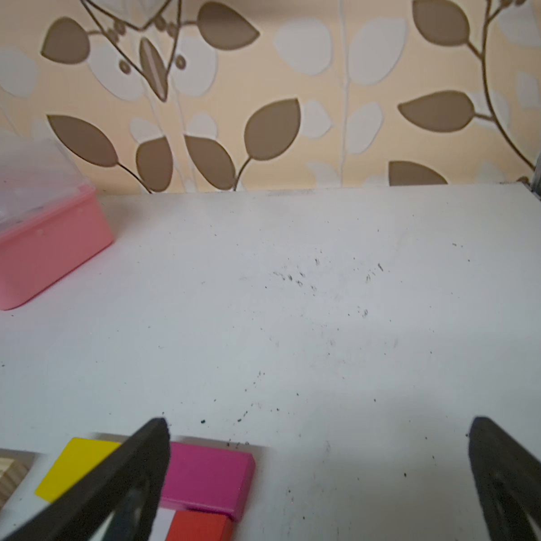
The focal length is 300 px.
Query: If I want the fingers aimed exactly at the yellow block at (x=84, y=453), how do I shift them without going forward? Use metres. Use signs: + is right and down.
Result: -0.149, 0.100
Query: how far forward must the claw go to be level with the yellow block at (x=84, y=453)
Use metres.
Result: 0.060
Query: What forward advance puts the fingertips level with the magenta block at (x=207, y=481)? Use metres.
Result: 0.043
Query: Shift needed to aim at the magenta block at (x=207, y=481), excluding any forward motion? Use metres. Use signs: + is right and down.
Result: -0.064, 0.098
